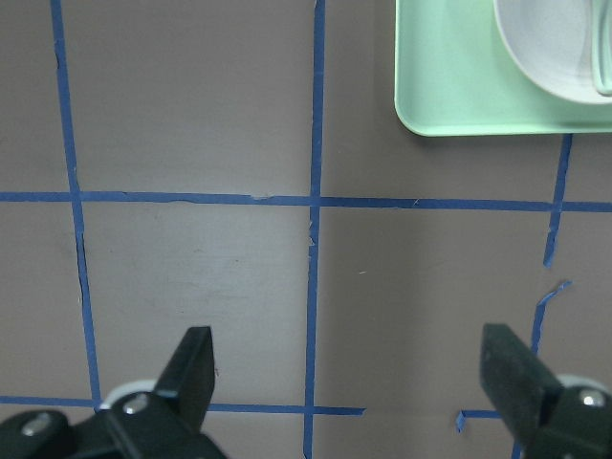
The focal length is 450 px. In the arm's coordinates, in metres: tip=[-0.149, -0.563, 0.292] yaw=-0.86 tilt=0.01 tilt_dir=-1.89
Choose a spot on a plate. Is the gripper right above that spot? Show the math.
Plate: pixel (547, 33)
Where the gripper would land: (329, 204)
Gap right in the image ≈ 0.198 m
Gap up in the image ≈ 0.152 m
Image right, in the arm's axes = (cos(yaw), sin(yaw)) = (cos(-0.86), sin(-0.86)) = (0.652, -0.758)
Image up, in the arm's axes = (-sin(yaw), cos(yaw)) = (0.758, 0.652)
Move = gap right × image right + gap up × image up = 0.198 × (0.652, -0.758) + 0.152 × (0.758, 0.652) = (0.244, -0.051) m
New position = tip + move = (-0.149, -0.563) + (0.244, -0.051) = (0.095, -0.614) m
Length of the move = √(0.244² + (-0.051)²) = 0.249 m
Lined up (within 0.02 m)? 0.249 ≥ 0.02, so no
